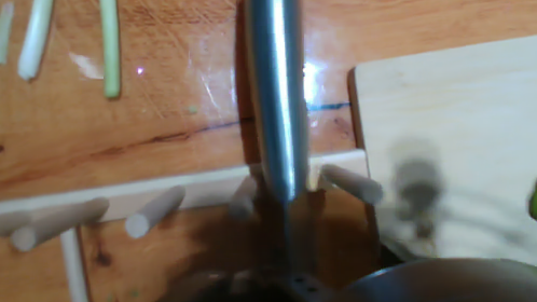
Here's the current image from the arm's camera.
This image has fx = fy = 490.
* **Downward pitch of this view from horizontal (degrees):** 86
